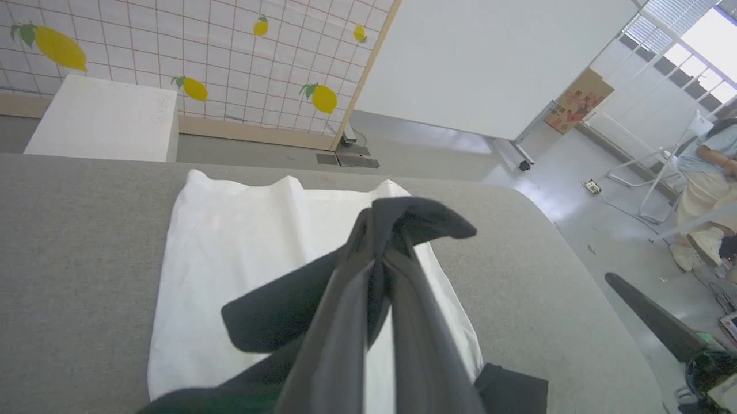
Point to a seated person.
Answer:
(705, 167)

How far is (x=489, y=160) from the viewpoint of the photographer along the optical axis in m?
1.568

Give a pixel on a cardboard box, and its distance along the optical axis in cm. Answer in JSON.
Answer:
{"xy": [578, 100], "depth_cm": 219.8}

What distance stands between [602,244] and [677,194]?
173.5 cm

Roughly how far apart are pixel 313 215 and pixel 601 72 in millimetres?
3119

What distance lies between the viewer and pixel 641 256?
5.165ft

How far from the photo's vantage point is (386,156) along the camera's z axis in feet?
3.838

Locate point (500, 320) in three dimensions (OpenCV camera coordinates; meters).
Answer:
(0.176, 0.165, 0.368)

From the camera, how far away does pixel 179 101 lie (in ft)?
2.396

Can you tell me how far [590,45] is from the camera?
4.075 ft

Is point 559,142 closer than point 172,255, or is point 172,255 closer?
point 172,255

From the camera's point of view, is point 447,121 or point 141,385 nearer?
point 141,385

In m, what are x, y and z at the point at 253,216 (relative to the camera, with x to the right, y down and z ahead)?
(-0.130, 0.023, 0.322)

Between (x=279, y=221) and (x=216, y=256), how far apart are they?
7.8 cm

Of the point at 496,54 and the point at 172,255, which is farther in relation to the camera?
the point at 496,54

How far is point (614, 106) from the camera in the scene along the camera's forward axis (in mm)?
2465

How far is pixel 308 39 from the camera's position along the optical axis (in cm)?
70.5

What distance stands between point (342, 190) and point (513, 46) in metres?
1.123

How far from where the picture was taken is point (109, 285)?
0.739 ft
